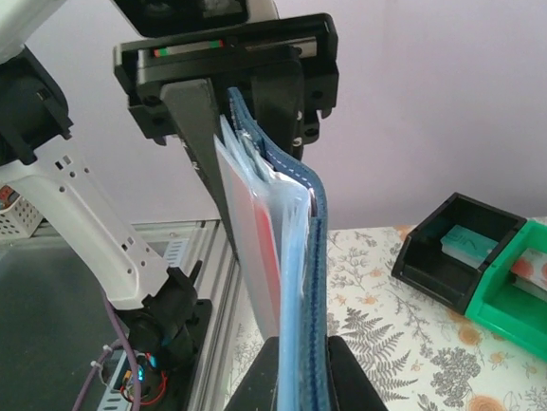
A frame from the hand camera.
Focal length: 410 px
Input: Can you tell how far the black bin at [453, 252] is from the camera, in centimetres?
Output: 63.9
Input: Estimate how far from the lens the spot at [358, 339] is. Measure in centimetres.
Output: 55.7
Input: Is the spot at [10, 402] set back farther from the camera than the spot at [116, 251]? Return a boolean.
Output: True
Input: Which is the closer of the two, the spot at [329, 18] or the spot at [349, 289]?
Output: spot at [329, 18]
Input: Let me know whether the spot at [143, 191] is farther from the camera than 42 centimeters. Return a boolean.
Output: True
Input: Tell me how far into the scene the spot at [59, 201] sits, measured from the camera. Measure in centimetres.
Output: 40.3
